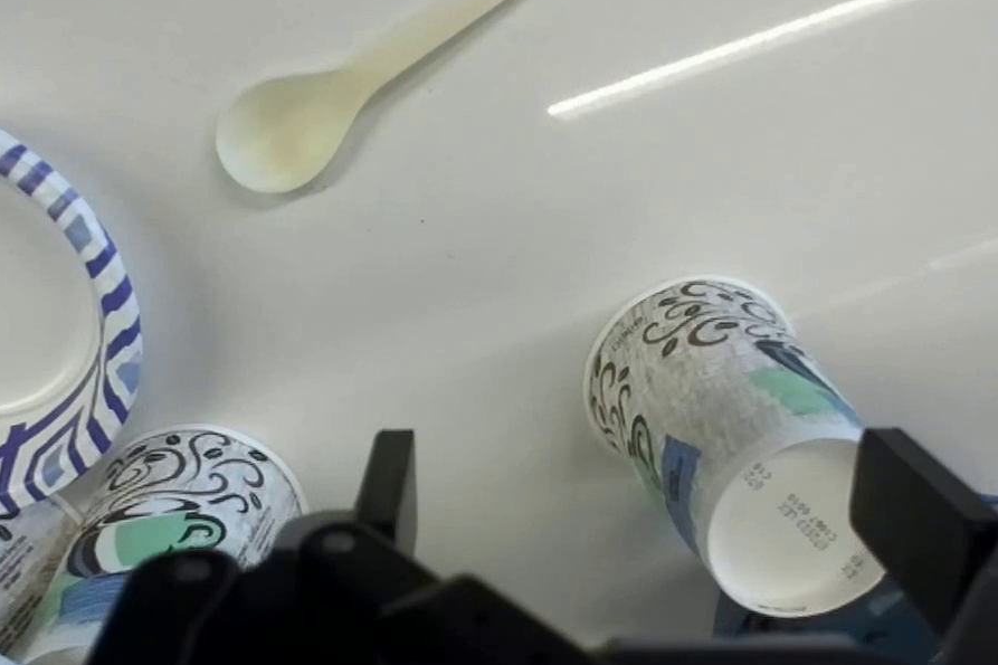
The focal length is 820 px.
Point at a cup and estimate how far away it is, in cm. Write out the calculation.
Pixel: (199, 491)
Endpoints: (39, 609), (269, 452)
Apparent span = √((269 − 39)² + (609 − 452)²) = 278 px
True span ≈ 10.3 cm
Distance from the camera = focal length × true span ÷ apparent span = 820 × 10.3 ÷ 278 = 30.4 cm
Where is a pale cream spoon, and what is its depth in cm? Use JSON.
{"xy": [284, 124], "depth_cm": 28.5}
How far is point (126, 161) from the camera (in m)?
0.293
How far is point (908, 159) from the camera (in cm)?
31.0
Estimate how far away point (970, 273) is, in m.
0.329
